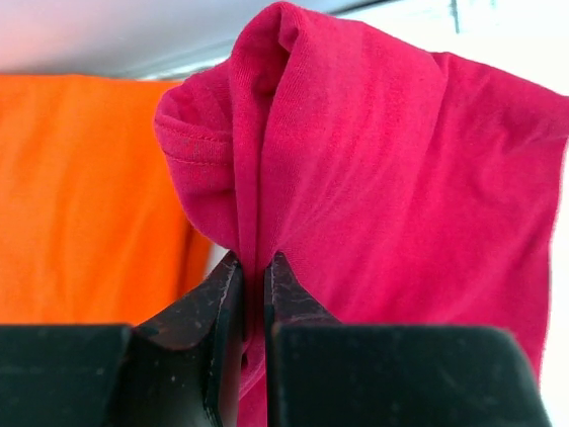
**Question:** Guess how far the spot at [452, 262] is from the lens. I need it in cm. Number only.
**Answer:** 19.9

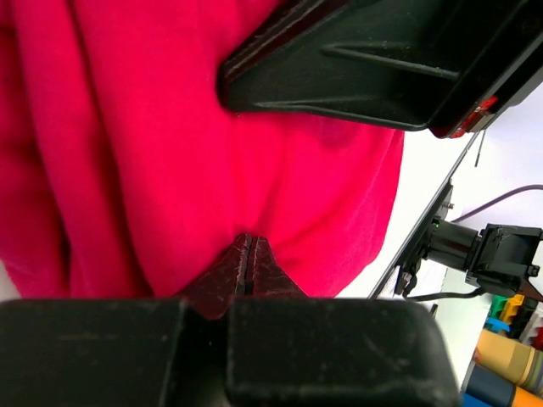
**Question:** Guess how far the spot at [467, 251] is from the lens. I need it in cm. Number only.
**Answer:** 44.6

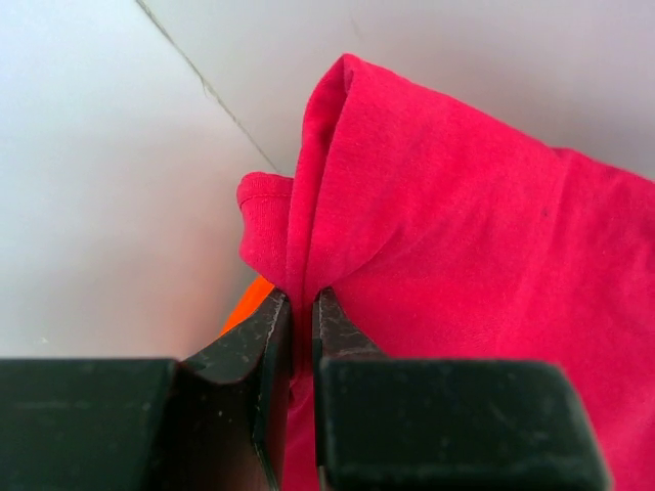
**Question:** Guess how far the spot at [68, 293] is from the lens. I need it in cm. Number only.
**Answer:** 19.6

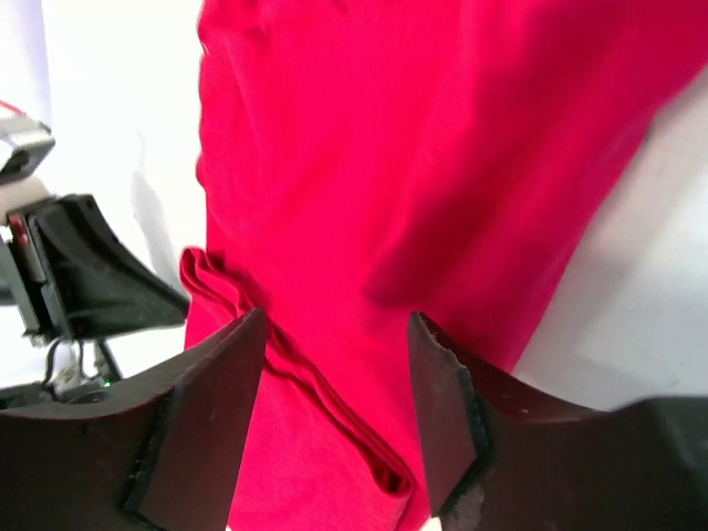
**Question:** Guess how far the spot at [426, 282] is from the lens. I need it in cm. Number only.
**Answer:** 16.0

